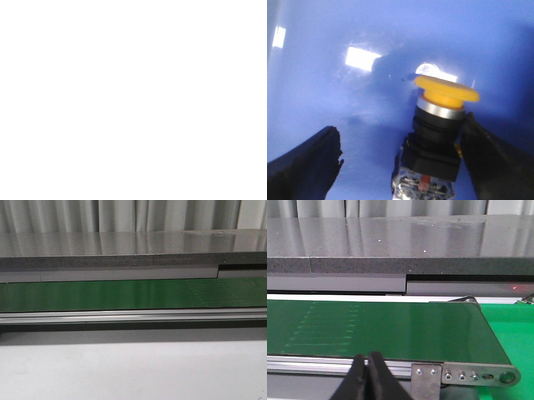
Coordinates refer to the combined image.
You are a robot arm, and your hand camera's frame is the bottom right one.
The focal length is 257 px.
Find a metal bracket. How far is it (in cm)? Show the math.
Location: (427, 384)
Edge pixels: (411, 386), (440, 387)
Span in the image = √((440 - 411)² + (387 - 386)²) = 29 px
Actual span ≈ 3.3 cm
Depth = focal length × actual span / span in the image = 257 × 3.3 / 29 = 29.2 cm
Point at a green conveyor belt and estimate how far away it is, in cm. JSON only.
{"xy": [356, 325], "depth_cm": 36.7}
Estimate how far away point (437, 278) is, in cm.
58.8
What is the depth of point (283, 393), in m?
0.349
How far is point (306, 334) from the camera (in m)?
0.350
